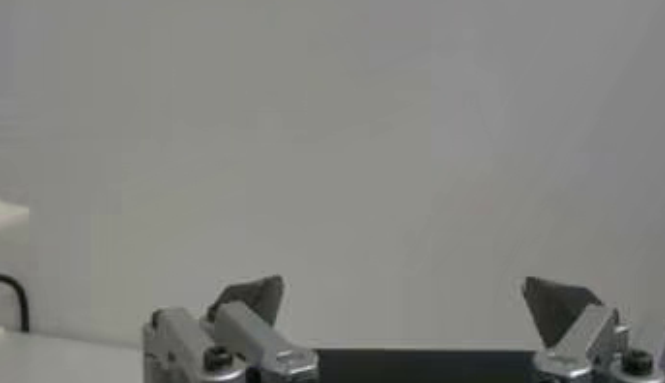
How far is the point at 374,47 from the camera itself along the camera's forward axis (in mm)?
542

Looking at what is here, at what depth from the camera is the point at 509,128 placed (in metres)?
0.53

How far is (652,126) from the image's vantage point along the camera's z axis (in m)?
0.51

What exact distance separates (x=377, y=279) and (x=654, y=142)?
0.26 m

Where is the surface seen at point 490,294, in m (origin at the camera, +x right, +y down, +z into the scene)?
(0.137, 0.089, 0.554)

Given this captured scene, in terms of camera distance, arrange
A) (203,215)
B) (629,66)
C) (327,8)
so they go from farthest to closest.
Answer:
(203,215)
(327,8)
(629,66)

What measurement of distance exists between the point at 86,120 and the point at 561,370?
54.7 centimetres

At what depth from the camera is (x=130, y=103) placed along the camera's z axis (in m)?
0.60

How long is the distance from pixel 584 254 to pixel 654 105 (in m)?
0.14

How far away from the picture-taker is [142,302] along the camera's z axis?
0.62m

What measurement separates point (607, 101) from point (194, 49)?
362mm

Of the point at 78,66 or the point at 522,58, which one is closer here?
the point at 522,58

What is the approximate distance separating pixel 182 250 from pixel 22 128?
0.632 feet

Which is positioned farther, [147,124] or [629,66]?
[147,124]

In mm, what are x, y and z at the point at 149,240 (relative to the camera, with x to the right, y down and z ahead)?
(-167, 44, 608)

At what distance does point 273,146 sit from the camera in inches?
22.62

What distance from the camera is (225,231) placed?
1.944 feet

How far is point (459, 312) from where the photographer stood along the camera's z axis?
22.13 inches

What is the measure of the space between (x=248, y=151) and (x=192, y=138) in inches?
2.13

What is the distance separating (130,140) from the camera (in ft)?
1.97

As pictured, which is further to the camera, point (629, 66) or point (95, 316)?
point (95, 316)

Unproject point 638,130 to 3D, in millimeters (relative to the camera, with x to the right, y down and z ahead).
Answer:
(252, -50, 508)

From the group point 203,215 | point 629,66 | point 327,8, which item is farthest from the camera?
point 203,215
